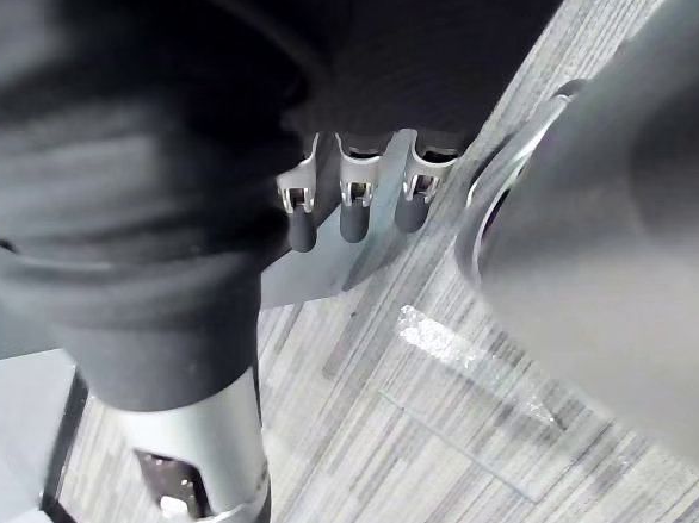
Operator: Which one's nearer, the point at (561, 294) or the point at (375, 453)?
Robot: The point at (561, 294)
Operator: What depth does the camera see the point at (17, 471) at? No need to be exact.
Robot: 94 cm
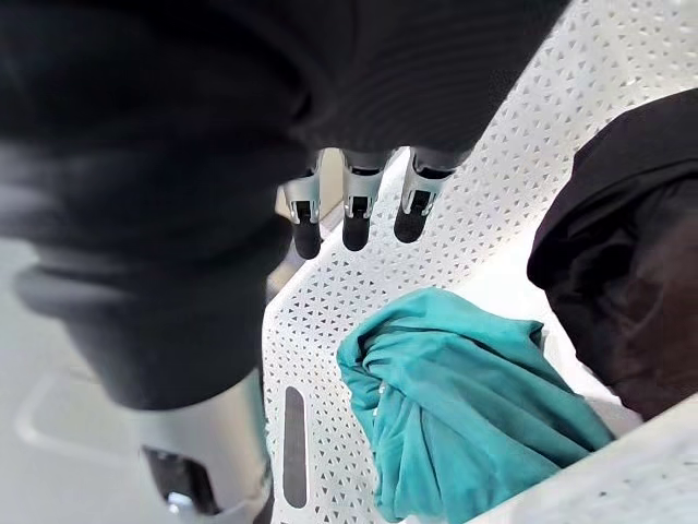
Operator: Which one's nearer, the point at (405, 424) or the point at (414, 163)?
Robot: The point at (414, 163)
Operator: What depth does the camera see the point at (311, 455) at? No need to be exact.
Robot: 29 cm
